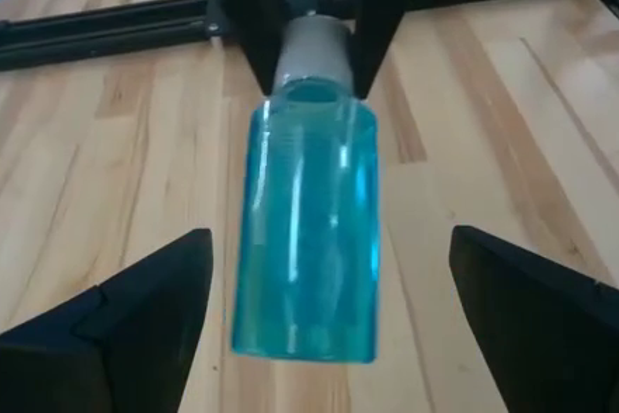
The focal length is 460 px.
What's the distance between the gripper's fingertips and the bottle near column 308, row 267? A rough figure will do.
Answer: I'd put it at 1 cm.
